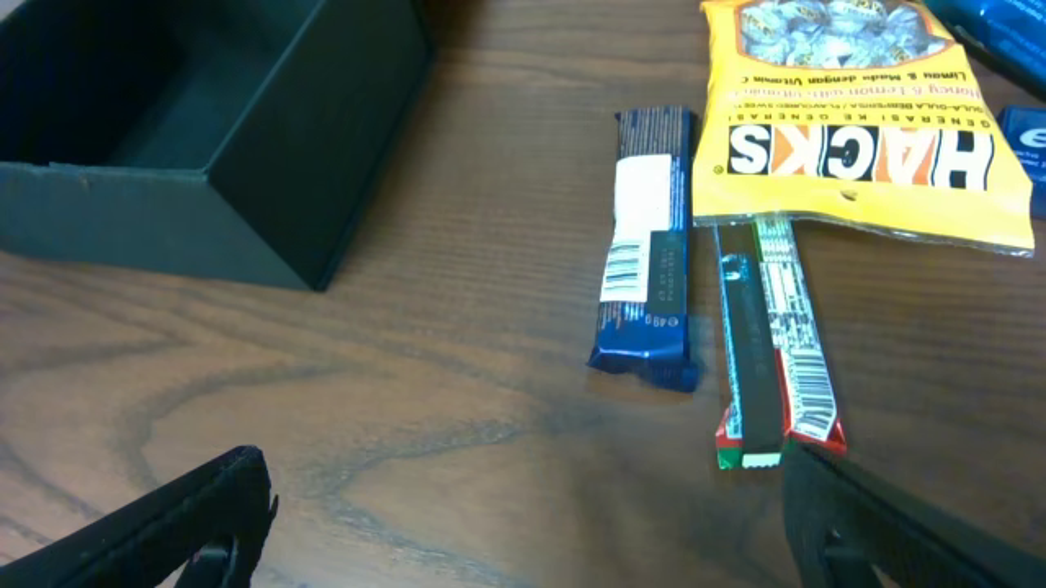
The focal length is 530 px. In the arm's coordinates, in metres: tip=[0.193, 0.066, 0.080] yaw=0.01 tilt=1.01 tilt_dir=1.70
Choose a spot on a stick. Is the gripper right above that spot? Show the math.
Stick: at (768, 350)
Going straight down, the gripper lands at: (570, 552)
Error right in the picture ~ 0.071 m
Error up in the picture ~ 0.058 m
Picture right, in the arm's axes = (cos(yaw), sin(yaw)) = (cos(0.01), sin(0.01)) = (1.000, 0.010)
Picture up, in the arm's axes = (-sin(yaw), cos(yaw)) = (-0.010, 1.000)
Move = error right * picture right + error up * picture up = 0.071 * (1.000, 0.010) + 0.058 * (-0.010, 1.000) = (0.070, 0.059) m
Goal = tip + move = (0.193, 0.066) + (0.070, 0.059) = (0.263, 0.125) m
Distance to move = sqrt(0.070**2 + 0.059**2) = 0.092 m
Lined up (within 0.02 m)? 0.092 >= 0.02, so no
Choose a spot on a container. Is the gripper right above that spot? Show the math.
Container: at (198, 115)
Going straight down, the gripper lands at: (570, 552)
Error right in the picture ~ -0.223 m
Error up in the picture ~ 0.250 m
Picture right, in the arm's axes = (cos(yaw), sin(yaw)) = (cos(0.01), sin(0.01)) = (1.000, 0.010)
Picture up, in the arm's axes = (-sin(yaw), cos(yaw)) = (-0.010, 1.000)
Move = error right * picture right + error up * picture up = -0.223 * (1.000, 0.010) + 0.250 * (-0.010, 1.000) = (-0.226, 0.248) m
Goal = tip + move = (0.193, 0.066) + (-0.226, 0.248) = (-0.033, 0.314) m
Distance to move = sqrt((-0.226)**2 + 0.248**2) = 0.336 m
Lined up (within 0.02 m)? 0.336 >= 0.02, so no
